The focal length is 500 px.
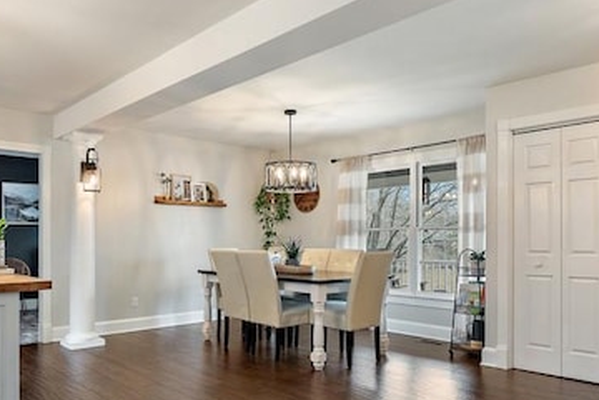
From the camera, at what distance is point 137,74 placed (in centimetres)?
400

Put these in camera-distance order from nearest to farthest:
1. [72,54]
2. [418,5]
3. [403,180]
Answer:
1. [418,5]
2. [72,54]
3. [403,180]

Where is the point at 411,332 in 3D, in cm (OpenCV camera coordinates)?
(130, 156, 586)

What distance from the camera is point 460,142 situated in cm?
557

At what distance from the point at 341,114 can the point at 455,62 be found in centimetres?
169

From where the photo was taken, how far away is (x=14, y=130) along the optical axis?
5.13m

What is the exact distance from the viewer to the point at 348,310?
4.28m

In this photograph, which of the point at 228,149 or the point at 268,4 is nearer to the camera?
the point at 268,4

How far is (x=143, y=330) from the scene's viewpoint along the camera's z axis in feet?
19.2

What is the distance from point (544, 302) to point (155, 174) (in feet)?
14.8

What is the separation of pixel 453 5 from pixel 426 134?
3000 mm

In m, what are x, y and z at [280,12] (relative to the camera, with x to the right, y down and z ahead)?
(-0.11, -0.99, 2.79)

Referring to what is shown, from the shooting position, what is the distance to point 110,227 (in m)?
5.82

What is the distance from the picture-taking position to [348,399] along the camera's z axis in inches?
134

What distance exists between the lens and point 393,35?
136 inches

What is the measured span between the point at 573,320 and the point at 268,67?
3.09m

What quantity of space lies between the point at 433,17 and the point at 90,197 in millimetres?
3750

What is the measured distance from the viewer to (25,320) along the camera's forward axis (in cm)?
564

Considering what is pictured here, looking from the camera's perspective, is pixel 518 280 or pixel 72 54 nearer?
pixel 72 54

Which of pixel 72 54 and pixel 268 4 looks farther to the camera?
pixel 72 54

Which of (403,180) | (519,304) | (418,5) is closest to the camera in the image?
(418,5)

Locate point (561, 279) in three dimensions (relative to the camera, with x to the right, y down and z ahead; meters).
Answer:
(2.11, 0.66, 4.18)

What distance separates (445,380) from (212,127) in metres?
3.79
